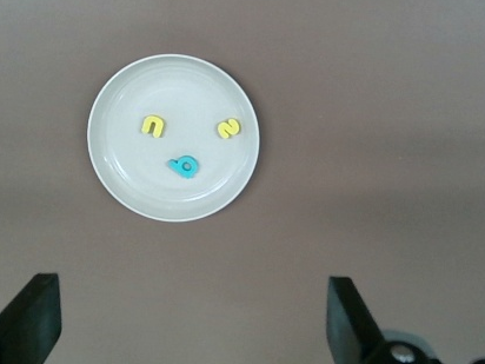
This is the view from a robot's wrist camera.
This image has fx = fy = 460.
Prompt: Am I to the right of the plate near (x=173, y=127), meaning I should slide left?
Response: Yes

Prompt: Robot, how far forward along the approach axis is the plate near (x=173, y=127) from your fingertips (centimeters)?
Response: 38.5cm

